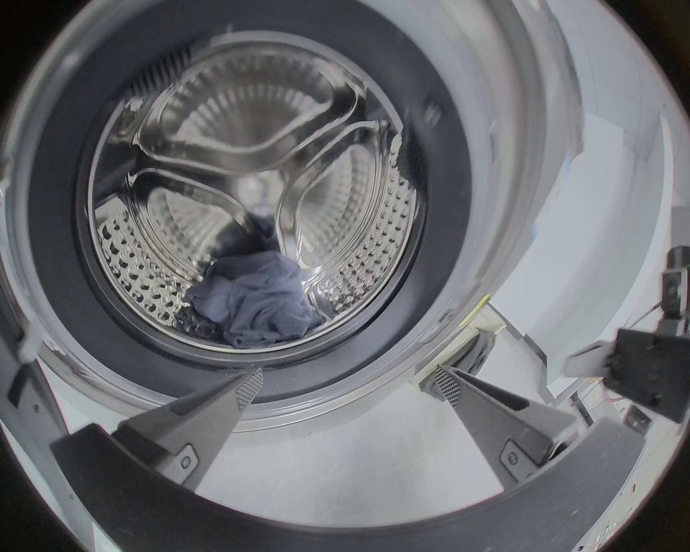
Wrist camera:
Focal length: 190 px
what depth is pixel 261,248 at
35.4 cm
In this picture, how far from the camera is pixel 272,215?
33.2 cm
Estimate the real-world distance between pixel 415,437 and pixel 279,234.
71.6 cm
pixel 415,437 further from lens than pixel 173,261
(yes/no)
yes
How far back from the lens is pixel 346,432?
42.7 cm
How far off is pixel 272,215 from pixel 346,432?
58.1 cm
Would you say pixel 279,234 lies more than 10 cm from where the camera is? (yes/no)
yes
